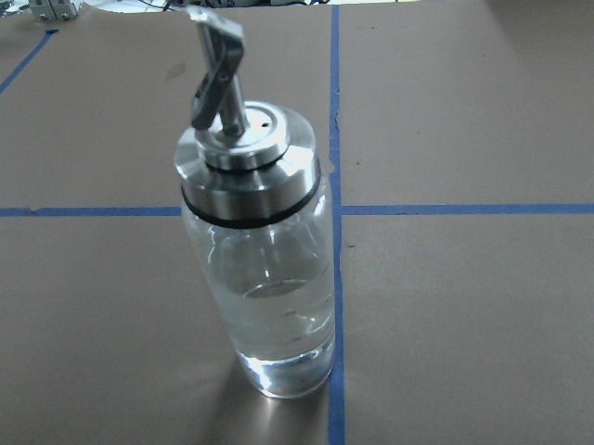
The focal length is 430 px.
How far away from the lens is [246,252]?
159 mm

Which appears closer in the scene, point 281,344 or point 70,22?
point 281,344

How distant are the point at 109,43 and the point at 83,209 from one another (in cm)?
31.7

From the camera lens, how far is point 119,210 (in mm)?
369

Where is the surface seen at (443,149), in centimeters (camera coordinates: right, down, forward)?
(13.4, -6.6, 39.8)

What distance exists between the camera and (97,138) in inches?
17.26

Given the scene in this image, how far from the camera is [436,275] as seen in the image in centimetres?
30.8

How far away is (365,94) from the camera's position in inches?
18.33

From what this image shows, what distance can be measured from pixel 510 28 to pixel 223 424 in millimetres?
563

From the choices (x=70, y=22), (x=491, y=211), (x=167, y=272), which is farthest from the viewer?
(x=70, y=22)

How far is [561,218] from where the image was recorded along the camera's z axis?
0.337 m

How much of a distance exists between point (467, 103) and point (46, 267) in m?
0.417

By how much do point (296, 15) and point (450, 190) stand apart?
1.248 ft

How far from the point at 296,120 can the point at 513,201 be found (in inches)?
10.34

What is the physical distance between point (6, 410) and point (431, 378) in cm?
25.9

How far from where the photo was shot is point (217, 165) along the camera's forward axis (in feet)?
0.467

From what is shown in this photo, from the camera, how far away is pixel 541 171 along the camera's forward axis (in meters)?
0.372

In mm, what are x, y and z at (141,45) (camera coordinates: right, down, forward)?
(-207, -232, 567)

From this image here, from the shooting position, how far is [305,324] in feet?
0.662

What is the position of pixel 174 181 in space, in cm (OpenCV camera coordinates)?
(-11.3, -3.6, 39.0)

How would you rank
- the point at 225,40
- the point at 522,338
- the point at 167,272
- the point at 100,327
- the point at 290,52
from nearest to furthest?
the point at 225,40
the point at 522,338
the point at 100,327
the point at 167,272
the point at 290,52

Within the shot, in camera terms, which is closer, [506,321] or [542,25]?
[506,321]

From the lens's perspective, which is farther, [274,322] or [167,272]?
[167,272]
